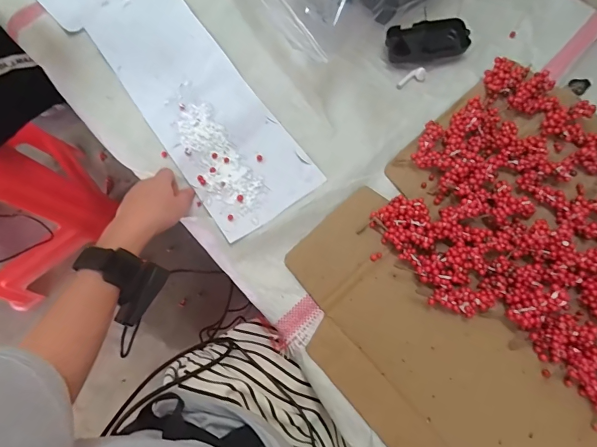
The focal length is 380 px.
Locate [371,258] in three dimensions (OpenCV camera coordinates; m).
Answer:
(0.088, 0.042, 0.448)

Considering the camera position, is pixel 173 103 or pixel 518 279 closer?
pixel 518 279

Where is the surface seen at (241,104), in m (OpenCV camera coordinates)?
(-0.078, -0.162, 0.514)

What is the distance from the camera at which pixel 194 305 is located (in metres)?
1.041

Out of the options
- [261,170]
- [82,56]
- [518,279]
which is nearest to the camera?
[518,279]

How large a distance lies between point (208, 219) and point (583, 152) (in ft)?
1.517

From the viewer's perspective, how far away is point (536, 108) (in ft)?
1.585

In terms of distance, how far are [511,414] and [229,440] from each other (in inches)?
11.61

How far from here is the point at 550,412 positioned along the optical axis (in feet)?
1.295

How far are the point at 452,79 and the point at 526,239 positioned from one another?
0.783ft

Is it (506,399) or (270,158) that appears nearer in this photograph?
(506,399)

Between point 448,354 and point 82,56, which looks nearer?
point 448,354

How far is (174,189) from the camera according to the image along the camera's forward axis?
45.9 centimetres

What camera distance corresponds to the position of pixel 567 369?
15.63 inches

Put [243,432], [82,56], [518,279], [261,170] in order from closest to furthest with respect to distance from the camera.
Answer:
[243,432], [518,279], [261,170], [82,56]

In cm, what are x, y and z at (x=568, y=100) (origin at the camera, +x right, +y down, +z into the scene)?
(35.8, -16.4, 50.0)

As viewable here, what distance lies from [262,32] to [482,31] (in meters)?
0.316

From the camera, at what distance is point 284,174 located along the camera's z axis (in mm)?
487

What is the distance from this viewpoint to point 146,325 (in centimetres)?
103.7

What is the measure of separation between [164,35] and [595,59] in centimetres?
60.0

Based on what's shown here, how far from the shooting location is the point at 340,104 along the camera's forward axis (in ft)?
1.691

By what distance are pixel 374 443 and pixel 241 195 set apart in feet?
1.054

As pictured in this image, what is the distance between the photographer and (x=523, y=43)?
525 mm
